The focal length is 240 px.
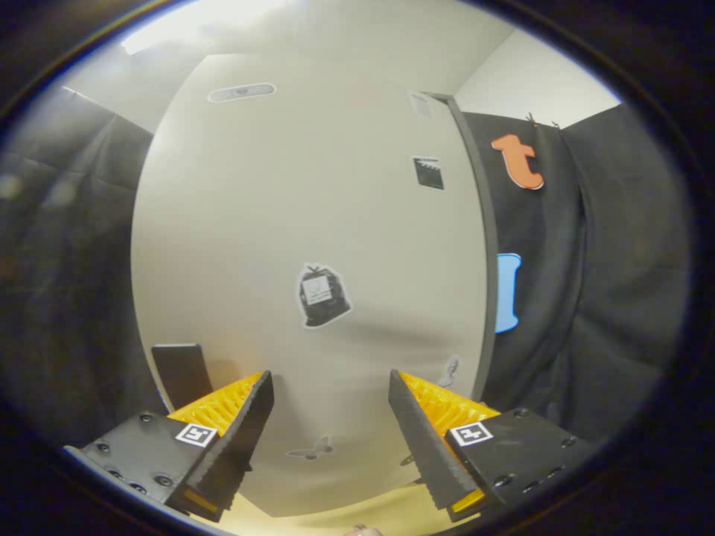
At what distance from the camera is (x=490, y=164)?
0.689 meters

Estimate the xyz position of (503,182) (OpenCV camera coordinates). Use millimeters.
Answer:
(505, -342, 684)

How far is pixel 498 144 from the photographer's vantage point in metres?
0.672

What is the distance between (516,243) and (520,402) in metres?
0.759

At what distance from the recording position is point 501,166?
0.679 meters

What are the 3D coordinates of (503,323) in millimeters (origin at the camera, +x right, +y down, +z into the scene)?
(505, 210, 714)

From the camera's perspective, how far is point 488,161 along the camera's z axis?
690mm

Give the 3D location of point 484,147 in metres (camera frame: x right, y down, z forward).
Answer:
(0.464, -0.500, 0.688)

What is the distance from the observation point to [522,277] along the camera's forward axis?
0.690m

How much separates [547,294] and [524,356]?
277 millimetres

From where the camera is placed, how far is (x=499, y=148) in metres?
0.673

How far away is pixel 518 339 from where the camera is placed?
2.305 ft

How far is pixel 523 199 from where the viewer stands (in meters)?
0.669

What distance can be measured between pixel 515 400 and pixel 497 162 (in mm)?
1066

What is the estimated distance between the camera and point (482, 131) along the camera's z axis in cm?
68.3
